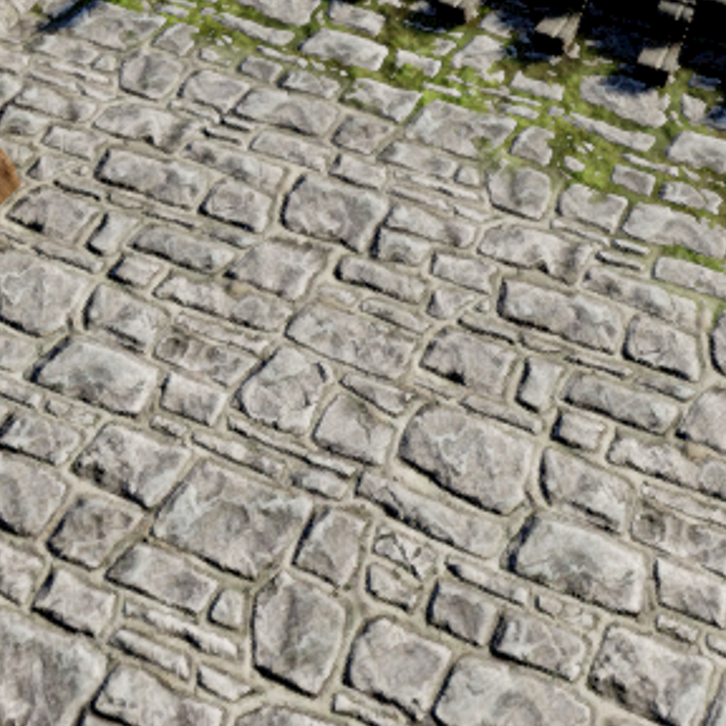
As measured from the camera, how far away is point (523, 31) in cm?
720

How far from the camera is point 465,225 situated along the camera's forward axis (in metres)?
6.31

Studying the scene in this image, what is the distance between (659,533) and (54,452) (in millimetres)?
3969

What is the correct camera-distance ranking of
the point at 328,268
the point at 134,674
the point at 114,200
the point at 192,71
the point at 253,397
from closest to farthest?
the point at 134,674
the point at 253,397
the point at 328,268
the point at 114,200
the point at 192,71

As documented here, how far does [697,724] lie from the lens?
472 cm

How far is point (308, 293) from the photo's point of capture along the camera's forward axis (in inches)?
244

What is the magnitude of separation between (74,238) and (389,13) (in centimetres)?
349

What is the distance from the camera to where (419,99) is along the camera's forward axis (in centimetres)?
694

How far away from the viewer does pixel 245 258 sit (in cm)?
639

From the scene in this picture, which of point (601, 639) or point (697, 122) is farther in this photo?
point (697, 122)

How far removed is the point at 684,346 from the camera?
5670mm

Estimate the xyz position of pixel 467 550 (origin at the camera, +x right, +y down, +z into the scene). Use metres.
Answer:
(0.69, 1.14, 5.28)

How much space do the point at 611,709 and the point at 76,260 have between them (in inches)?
190

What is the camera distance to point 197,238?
6510 mm

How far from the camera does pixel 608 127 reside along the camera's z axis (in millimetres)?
6607

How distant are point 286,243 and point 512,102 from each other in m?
2.38

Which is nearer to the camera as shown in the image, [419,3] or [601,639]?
[601,639]

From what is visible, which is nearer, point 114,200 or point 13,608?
point 13,608

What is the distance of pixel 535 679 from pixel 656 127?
4.45 meters

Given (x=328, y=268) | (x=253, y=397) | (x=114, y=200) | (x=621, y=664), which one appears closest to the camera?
(x=621, y=664)

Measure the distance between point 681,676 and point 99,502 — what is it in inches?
147

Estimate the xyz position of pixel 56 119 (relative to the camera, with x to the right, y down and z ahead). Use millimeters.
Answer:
(-2582, -2126, 7190)

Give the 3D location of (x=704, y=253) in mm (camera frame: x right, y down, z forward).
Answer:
(2689, -851, 5978)
